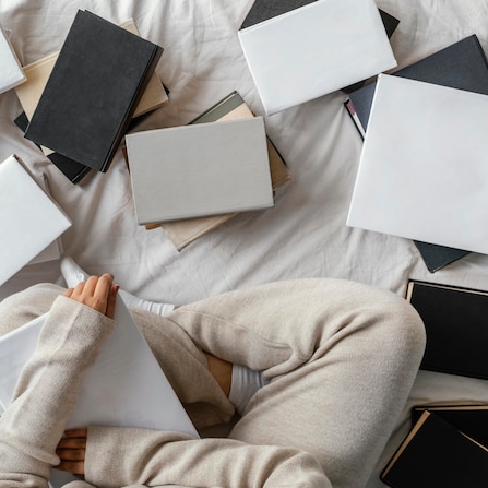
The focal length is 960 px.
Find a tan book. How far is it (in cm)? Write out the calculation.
Pixel: (214, 222)
Edges: (180, 250), (253, 114)
Apparent size = sqrt((253 - 180)^2 + (250 - 114)^2) = 154 px
True size: about 24.8 cm
Depth = focal length * true size / apparent size = 960 * 24.8 / 154 = 154.6 cm
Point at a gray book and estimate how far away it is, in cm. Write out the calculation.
Pixel: (200, 170)
Edges: (131, 179), (268, 162)
Apparent size = sqrt((268 - 131)^2 + (179 - 162)^2) = 138 px
True size: about 21.5 cm
Depth = focal length * true size / apparent size = 960 * 21.5 / 138 = 149.6 cm
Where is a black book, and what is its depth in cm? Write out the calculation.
Pixel: (439, 72)
Edges: (428, 269), (448, 46)
Apparent size = sqrt((448 - 428)^2 + (269 - 46)^2) = 224 px
True size: about 35.9 cm
Depth = focal length * true size / apparent size = 960 * 35.9 / 224 = 153.9 cm
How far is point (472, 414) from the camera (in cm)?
153.5
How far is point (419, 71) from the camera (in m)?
1.552
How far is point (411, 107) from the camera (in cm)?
151.8
